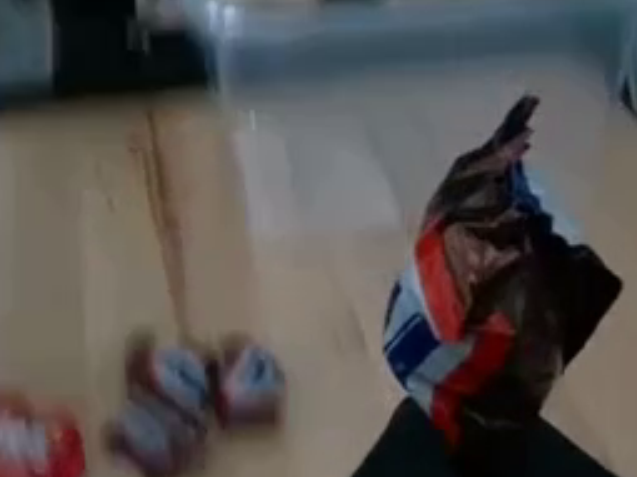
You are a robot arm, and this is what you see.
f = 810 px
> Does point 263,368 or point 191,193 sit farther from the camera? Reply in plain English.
Between point 263,368 and point 191,193, the object deeper in the scene is point 191,193.
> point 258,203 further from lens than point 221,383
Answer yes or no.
Yes.
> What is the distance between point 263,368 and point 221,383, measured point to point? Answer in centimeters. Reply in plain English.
The estimated distance from point 221,383 to point 263,368 is 2.1 cm.
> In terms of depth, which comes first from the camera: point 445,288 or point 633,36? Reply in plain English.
Between point 633,36 and point 445,288, the nearer to the camera turns out to be point 445,288.
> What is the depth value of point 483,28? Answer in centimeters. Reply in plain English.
The distance between the lens and point 483,28 is 39.1 cm.
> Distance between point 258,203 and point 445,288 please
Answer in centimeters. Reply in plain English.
The vector from point 258,203 to point 445,288 has a length of 41.8 cm.
